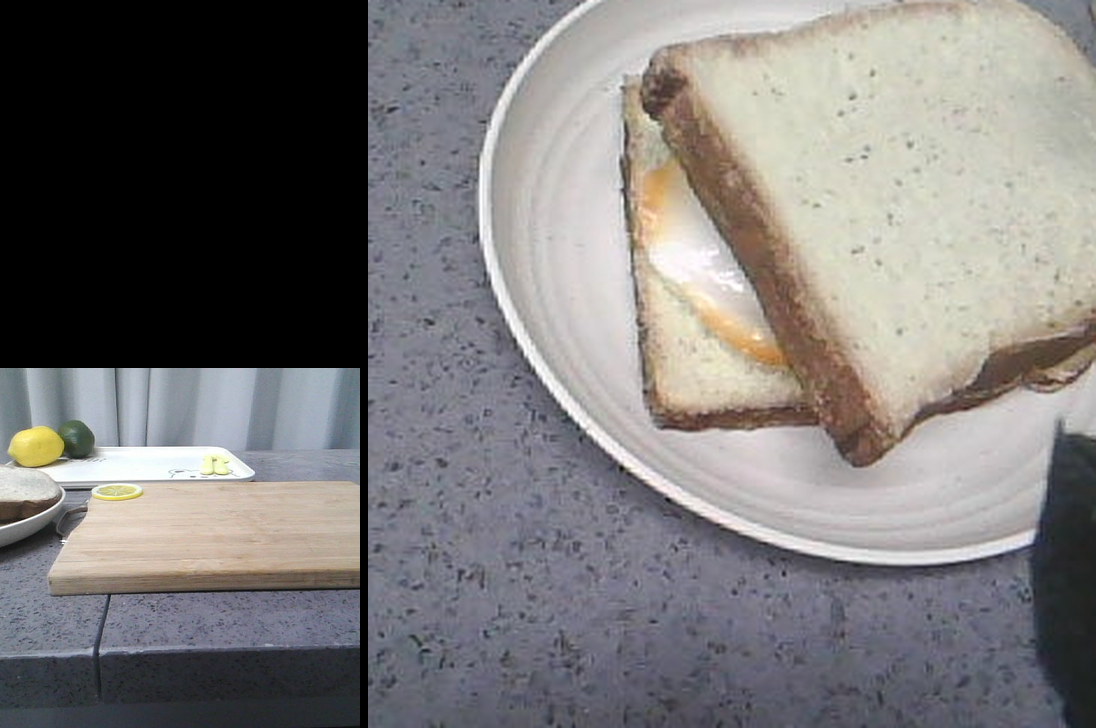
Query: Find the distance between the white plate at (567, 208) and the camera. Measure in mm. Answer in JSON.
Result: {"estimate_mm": 319}
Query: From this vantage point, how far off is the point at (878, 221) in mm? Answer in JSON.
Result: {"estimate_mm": 274}
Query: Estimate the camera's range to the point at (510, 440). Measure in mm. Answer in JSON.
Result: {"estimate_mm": 288}
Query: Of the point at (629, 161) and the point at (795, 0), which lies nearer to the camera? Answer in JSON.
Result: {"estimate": "point at (629, 161)"}
